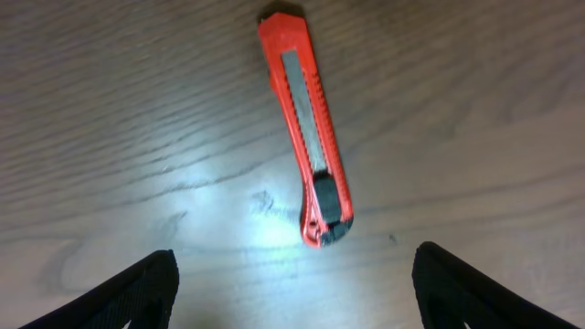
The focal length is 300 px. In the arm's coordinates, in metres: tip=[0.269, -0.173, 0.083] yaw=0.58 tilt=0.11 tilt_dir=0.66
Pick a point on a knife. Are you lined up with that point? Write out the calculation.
Knife: at (306, 137)
Going straight down, the gripper lands at: (273, 156)
Offset right in the picture: about 0.019 m
Offset up in the picture: about 0.014 m
Picture right, in the arm's axes = (cos(yaw), sin(yaw)) = (cos(0.58), sin(0.58)) = (0.836, 0.548)
Picture up, in the arm's axes = (-sin(yaw), cos(yaw)) = (-0.548, 0.836)
Move = offset right * picture right + offset up * picture up = 0.019 * (0.836, 0.548) + 0.014 * (-0.548, 0.836) = (0.008, 0.022) m
Target = tip + move = (0.269, -0.173) + (0.008, 0.022) = (0.277, -0.151) m
Distance to move = sqrt(0.008^2 + 0.022^2) = 0.023 m
Lined up (within 0.02 m)? 0.023 >= 0.02, so no
